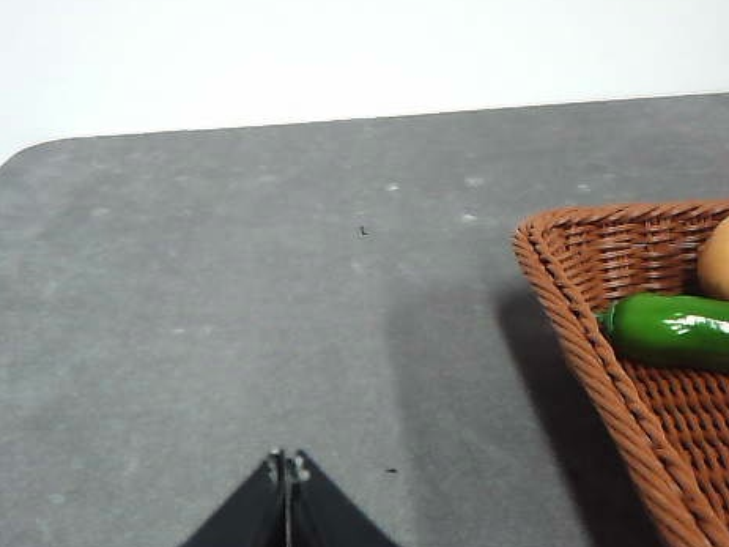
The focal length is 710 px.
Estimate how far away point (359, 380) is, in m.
0.36
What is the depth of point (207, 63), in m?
0.70
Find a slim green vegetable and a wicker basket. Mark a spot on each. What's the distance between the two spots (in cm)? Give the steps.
Slim green vegetable: at (658, 330), depth ≈ 31.7 cm
Wicker basket: at (696, 432), depth ≈ 29.3 cm
Difference across the image ≈ 4.2 cm
Depth difference = 31.7 - 29.3 = 2.4 cm
Total distance = sqrt(difference across the image^2 + depth difference^2) = sqrt(4.2^2 + 2.4^2) = 4.8 cm
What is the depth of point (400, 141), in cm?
67.0
